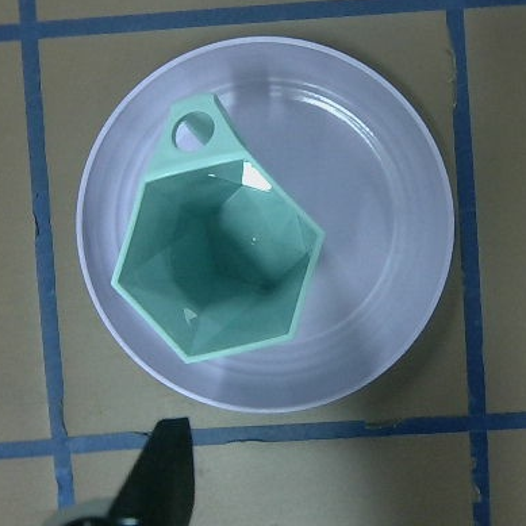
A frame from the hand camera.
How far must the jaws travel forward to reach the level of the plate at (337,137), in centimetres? 19.6
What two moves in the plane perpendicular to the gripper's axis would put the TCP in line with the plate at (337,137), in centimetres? 1.0 to the left, then 7.3 up
